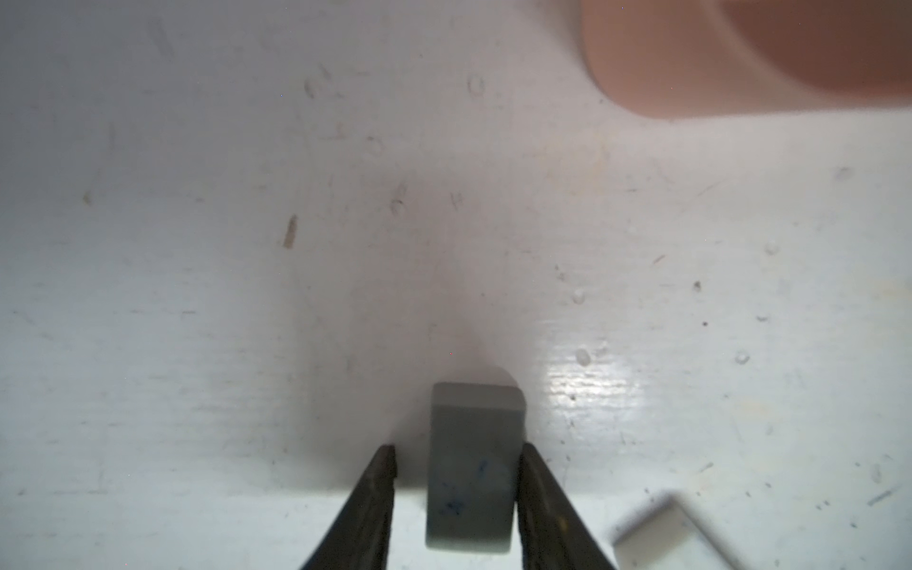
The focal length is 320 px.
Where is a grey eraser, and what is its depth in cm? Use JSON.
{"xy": [454, 497], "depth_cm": 8.0}
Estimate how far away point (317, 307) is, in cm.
7.9
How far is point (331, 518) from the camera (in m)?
0.09
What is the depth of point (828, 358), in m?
0.08
